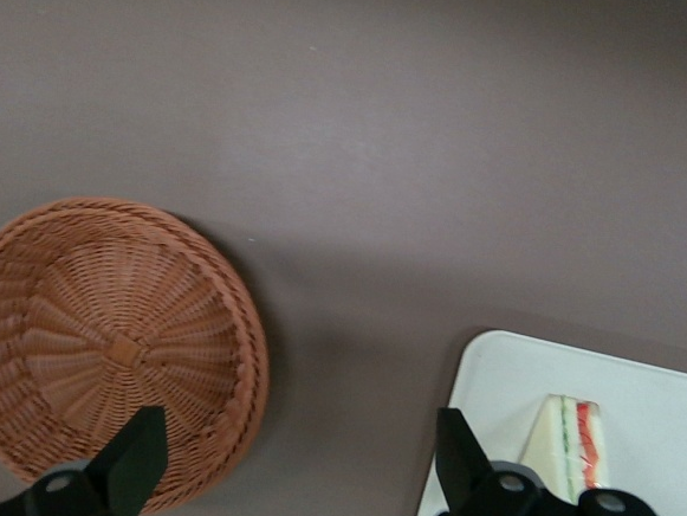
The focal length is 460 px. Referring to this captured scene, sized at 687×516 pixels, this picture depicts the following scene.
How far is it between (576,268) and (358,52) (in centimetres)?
28.1

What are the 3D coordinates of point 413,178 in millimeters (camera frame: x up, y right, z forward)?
(73, 64, 424)

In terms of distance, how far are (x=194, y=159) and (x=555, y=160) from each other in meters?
0.33

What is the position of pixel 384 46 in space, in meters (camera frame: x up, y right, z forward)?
(0.189, 0.037, 0.412)

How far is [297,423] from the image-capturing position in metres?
0.46

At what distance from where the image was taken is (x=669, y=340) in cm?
43.0

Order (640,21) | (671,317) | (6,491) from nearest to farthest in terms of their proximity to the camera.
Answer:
(640,21)
(671,317)
(6,491)

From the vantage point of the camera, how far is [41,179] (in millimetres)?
440

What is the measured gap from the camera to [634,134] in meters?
0.41

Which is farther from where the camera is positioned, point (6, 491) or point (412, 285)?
point (6, 491)

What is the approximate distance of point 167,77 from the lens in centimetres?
42.4

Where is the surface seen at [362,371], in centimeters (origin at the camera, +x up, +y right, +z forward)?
(-11.1, 1.9, 44.8)

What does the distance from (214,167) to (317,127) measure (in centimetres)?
10.4

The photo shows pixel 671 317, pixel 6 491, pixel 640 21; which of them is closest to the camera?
pixel 640 21

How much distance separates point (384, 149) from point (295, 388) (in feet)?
0.81

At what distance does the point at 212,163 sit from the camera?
1.413ft

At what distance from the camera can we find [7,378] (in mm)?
436

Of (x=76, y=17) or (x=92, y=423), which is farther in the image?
(x=92, y=423)

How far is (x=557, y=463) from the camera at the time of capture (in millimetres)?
409

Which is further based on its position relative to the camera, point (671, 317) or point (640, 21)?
point (671, 317)

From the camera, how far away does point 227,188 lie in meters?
0.43

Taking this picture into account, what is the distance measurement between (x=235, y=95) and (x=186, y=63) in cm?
5.4

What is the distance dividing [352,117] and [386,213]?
0.09 metres
